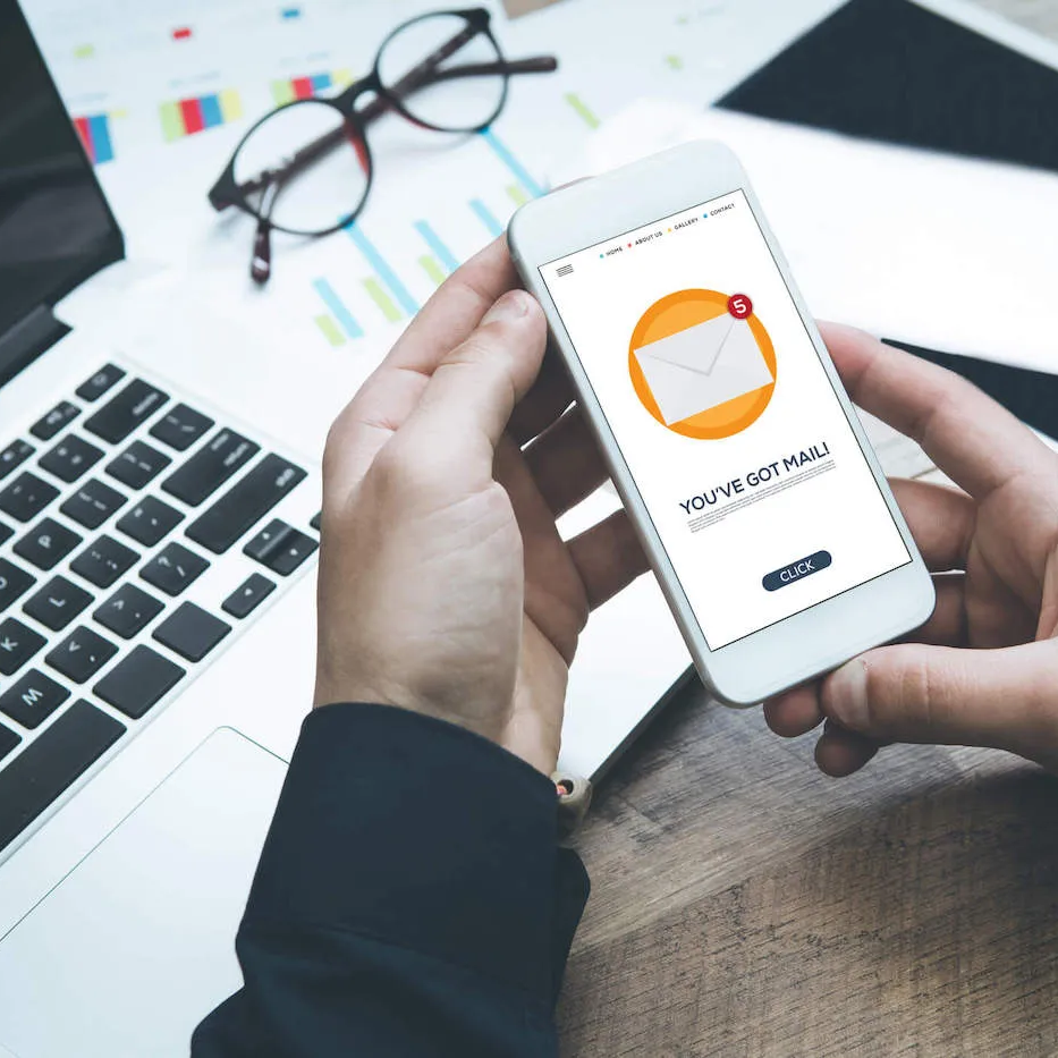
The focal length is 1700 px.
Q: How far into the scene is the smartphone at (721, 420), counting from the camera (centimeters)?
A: Around 44.0 cm
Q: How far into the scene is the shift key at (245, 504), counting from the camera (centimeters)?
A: Around 47.0 cm
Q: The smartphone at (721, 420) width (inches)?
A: Around 2.5 in
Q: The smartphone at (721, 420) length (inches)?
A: Around 5.5 in
